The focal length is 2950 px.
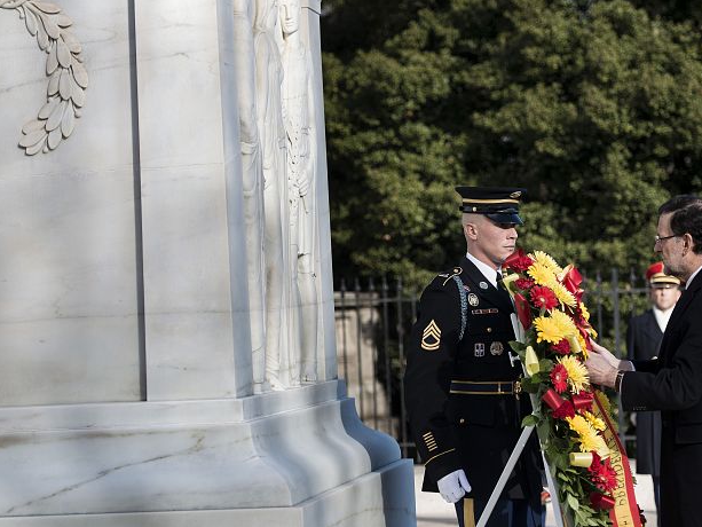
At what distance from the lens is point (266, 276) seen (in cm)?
1119

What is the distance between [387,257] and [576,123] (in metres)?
3.99

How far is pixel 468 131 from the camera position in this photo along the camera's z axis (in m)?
39.1

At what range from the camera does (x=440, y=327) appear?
10.9 m

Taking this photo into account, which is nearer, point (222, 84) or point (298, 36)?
point (222, 84)

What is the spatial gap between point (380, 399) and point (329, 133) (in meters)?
3.79

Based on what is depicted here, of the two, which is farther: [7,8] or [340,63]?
[340,63]

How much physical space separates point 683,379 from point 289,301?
7.48ft

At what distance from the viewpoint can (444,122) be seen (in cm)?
3985

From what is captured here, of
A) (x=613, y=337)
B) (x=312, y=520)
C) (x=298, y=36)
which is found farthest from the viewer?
(x=613, y=337)

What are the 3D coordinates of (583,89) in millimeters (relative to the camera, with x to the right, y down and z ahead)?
(2850, -2127, 36166)

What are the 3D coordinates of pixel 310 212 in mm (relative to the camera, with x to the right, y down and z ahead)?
(-164, -208, 12062)

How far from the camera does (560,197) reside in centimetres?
3845

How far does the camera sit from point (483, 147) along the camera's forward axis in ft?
126

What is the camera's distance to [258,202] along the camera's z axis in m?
10.8

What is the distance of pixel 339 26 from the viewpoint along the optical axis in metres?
41.7

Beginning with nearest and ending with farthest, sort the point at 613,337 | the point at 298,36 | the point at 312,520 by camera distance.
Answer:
the point at 312,520
the point at 298,36
the point at 613,337

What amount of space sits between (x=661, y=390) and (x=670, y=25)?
1082 inches

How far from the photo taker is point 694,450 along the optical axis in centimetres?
978

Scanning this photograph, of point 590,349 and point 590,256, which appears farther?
point 590,256

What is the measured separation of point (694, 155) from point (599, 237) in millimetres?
1721

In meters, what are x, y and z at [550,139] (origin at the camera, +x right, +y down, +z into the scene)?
(2.47, -1.54, 36.63)

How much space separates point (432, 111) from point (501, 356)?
29.2 metres
